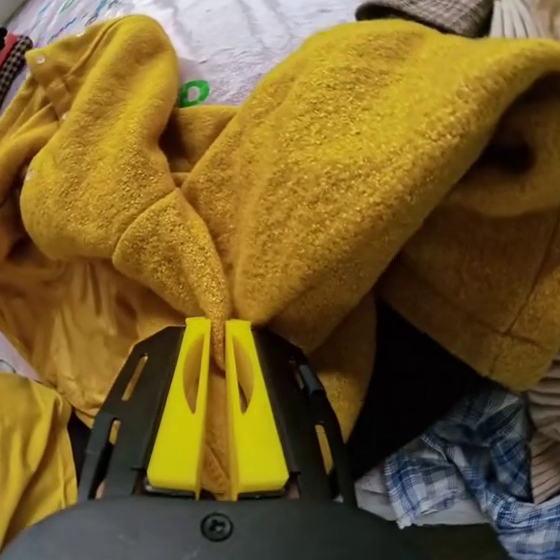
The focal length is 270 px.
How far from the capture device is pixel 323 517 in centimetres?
4.2

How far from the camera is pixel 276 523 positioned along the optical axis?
39mm

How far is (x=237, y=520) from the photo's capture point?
3.8 centimetres

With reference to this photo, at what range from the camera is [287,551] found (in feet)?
0.112

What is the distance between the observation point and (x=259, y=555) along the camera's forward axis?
0.107 feet

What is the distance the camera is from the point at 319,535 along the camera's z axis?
3.8cm

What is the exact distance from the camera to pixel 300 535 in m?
0.038

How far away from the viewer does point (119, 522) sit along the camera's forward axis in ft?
0.099
